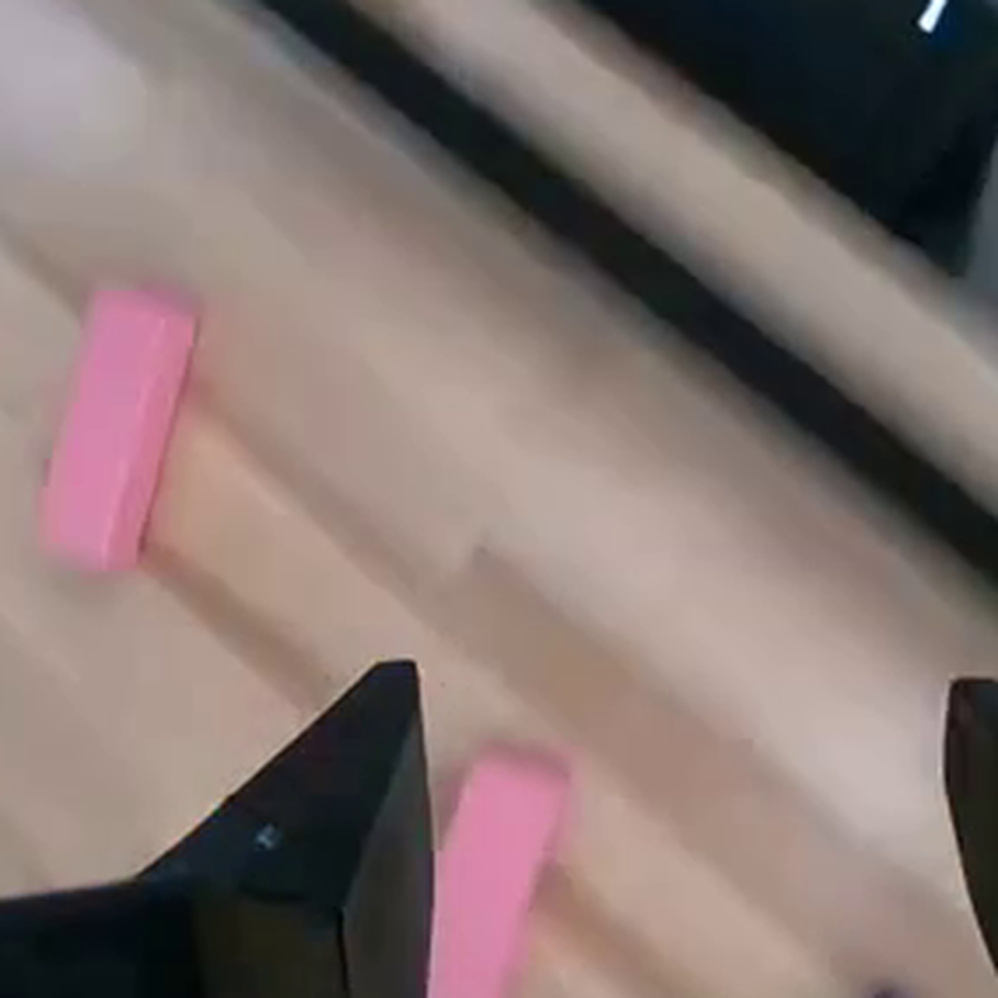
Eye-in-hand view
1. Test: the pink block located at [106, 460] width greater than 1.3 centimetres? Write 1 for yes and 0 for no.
1
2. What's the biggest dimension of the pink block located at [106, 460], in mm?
That's around 76 millimetres.
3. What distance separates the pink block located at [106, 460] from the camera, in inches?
It's about 11.9 inches away.
